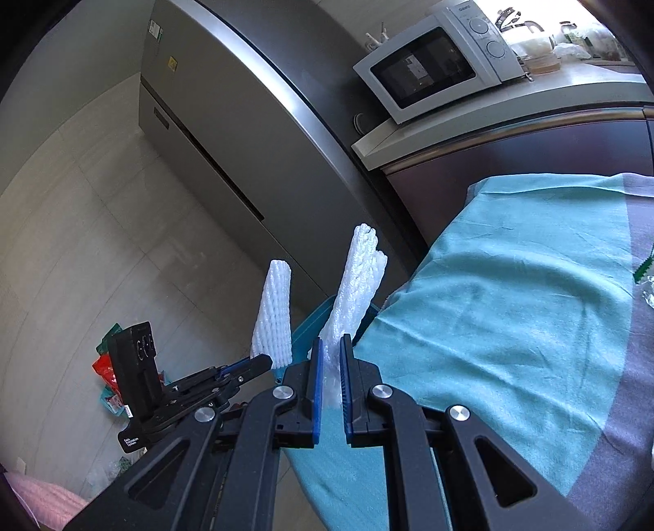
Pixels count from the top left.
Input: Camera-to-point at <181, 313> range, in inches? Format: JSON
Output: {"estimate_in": 46.1}
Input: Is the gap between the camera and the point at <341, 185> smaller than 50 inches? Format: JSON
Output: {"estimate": true}
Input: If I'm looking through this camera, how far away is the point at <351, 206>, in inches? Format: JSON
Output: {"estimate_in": 26.0}
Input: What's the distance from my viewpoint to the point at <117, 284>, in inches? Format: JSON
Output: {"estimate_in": 37.4}
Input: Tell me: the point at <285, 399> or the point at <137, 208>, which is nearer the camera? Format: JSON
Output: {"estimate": "point at <285, 399>"}
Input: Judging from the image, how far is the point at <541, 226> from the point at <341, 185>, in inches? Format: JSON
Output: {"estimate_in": 20.2}
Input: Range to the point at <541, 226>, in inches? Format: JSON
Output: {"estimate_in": 7.2}
